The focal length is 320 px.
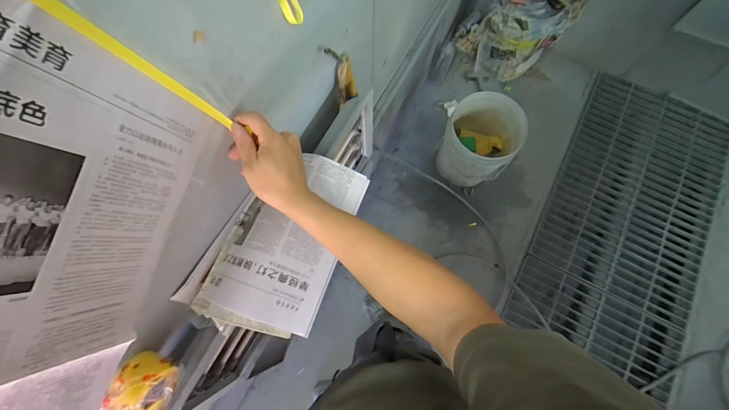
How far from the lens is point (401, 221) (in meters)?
1.502

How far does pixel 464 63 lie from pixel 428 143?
46.4cm

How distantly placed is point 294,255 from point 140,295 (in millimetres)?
198

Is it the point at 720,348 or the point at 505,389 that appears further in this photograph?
the point at 720,348

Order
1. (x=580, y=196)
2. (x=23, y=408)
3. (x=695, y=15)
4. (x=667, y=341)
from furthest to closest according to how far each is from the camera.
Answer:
1. (x=580, y=196)
2. (x=667, y=341)
3. (x=695, y=15)
4. (x=23, y=408)

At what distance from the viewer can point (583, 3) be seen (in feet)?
4.247

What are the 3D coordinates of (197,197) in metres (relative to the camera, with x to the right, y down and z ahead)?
(-0.226, -0.010, 0.425)

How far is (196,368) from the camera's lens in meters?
0.483

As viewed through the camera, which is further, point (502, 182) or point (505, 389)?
point (502, 182)

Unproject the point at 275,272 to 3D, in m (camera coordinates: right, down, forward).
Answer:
(-0.134, 0.103, 0.478)

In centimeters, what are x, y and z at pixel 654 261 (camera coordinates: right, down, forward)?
(142.7, 27.8, 155.0)

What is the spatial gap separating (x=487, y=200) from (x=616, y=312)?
850 mm

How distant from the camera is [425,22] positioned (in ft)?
3.383

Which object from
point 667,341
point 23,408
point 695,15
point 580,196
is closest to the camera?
point 23,408

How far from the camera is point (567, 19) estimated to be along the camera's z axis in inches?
53.62

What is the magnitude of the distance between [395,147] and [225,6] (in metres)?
1.253

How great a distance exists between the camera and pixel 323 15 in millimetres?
487

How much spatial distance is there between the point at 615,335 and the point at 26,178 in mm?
2020

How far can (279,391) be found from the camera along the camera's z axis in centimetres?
130.6

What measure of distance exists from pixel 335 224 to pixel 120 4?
0.906 ft

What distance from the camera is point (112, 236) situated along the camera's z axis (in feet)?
0.990

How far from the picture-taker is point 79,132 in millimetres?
244
